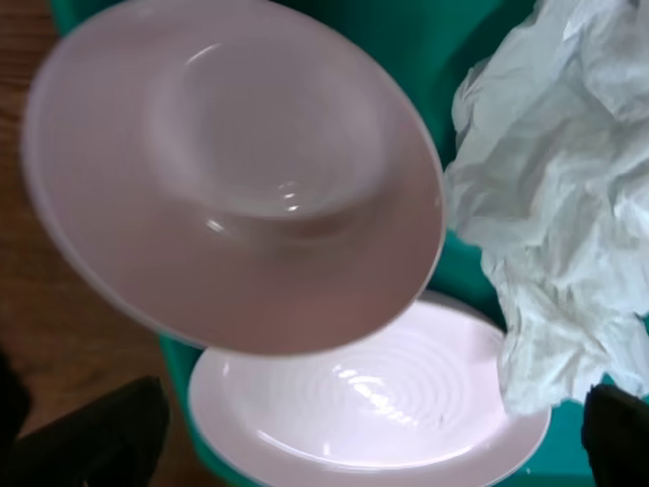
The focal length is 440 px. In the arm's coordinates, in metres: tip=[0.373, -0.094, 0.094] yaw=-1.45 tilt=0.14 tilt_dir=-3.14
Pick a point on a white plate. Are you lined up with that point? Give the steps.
White plate: pixel (373, 413)
Going straight down, the gripper lands at: (379, 214)
Gap right in the picture ≈ -0.001 m
Gap up in the picture ≈ -0.151 m
Picture right, in the arm's axes = (cos(yaw), sin(yaw)) = (cos(-1.45), sin(-1.45)) = (0.121, -0.993)
Picture up, in the arm's axes = (-sin(yaw), cos(yaw)) = (0.993, 0.121)
Move = gap right × picture right + gap up × picture up = -0.001 × (0.121, -0.993) + (-0.151) × (0.993, 0.121) = (-0.150, -0.017) m
Target = tip + move = (0.373, -0.094) + (-0.150, -0.017) = (0.223, -0.111) m
Distance to move = √((-0.150)² + (-0.017)²) = 0.151 m
Lined up (within 0.02 m)? 0.151 ≥ 0.02, so no
